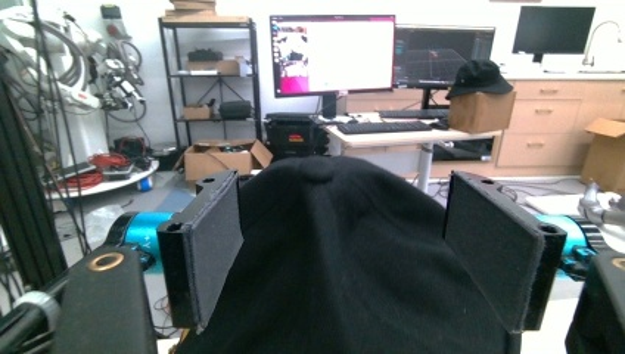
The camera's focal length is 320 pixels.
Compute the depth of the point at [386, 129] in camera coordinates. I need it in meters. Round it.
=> 1.46 m.
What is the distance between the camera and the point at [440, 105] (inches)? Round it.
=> 79 in.
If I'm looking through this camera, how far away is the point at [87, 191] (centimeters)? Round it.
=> 215 cm.
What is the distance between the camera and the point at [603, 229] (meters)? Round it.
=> 1.84 m.
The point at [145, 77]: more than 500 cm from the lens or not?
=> No.
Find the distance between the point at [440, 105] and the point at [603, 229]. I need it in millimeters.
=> 1172 mm.
